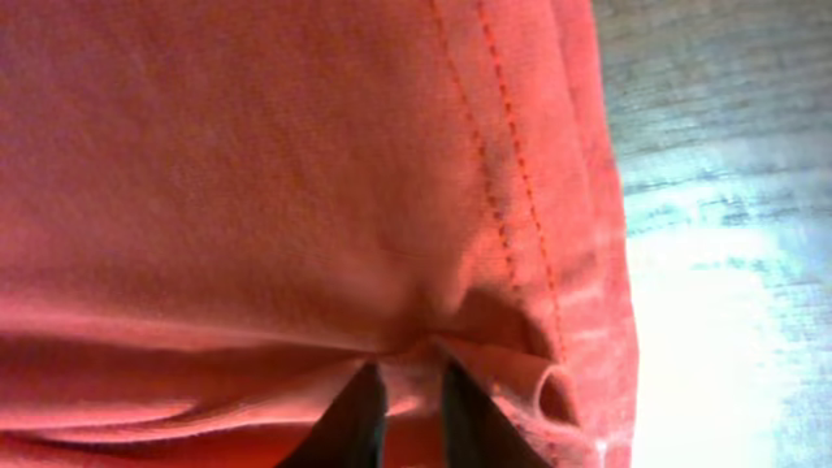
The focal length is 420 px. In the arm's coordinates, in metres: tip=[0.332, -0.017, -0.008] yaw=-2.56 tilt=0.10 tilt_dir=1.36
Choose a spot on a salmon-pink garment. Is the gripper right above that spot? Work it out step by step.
Salmon-pink garment: at (310, 193)
Where the gripper would land: (412, 378)
Offset right in the image ≈ -0.021 m
Offset up in the image ≈ 0.043 m
Image right, in the arm's axes = (cos(yaw), sin(yaw)) = (cos(-2.56), sin(-2.56)) = (-0.836, -0.549)
Image up, in the arm's axes = (-sin(yaw), cos(yaw)) = (0.549, -0.836)
Move = offset right × image right + offset up × image up = -0.021 × (-0.836, -0.549) + 0.043 × (0.549, -0.836) = (0.041, -0.024) m
New position = tip + move = (0.332, -0.017) + (0.041, -0.024) = (0.373, -0.041) m
Length of the move = √(0.041² + (-0.024)²) = 0.048 m
Lined up (within 0.02 m)? 0.048 ≥ 0.02, so no
